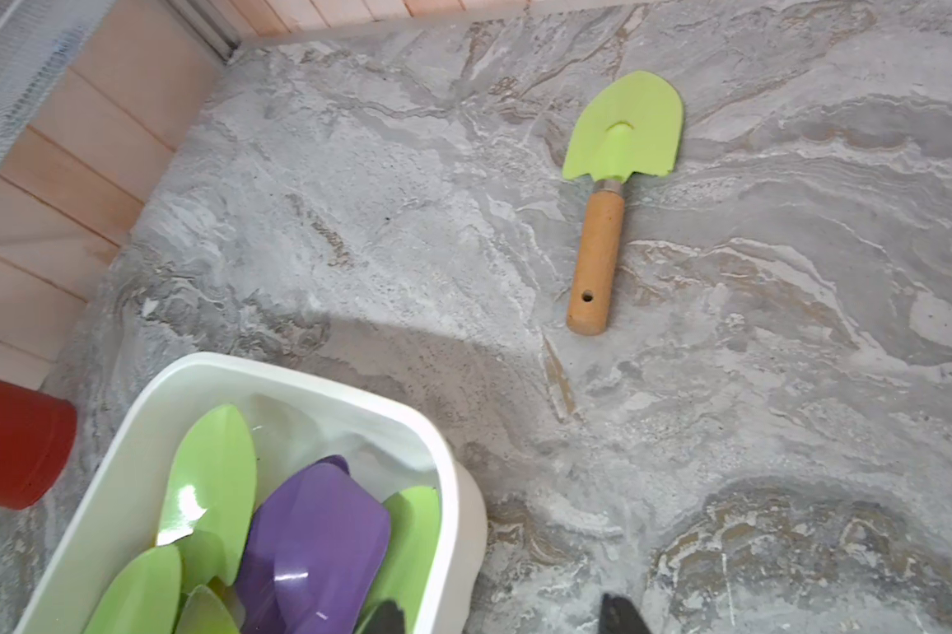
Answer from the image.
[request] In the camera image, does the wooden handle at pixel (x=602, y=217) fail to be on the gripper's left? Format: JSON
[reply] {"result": "yes"}
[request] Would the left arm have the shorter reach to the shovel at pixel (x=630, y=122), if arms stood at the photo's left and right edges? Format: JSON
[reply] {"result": "no"}
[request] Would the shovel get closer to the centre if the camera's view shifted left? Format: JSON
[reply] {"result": "no"}
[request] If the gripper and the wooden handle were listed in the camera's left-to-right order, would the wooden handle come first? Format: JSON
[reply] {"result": "no"}
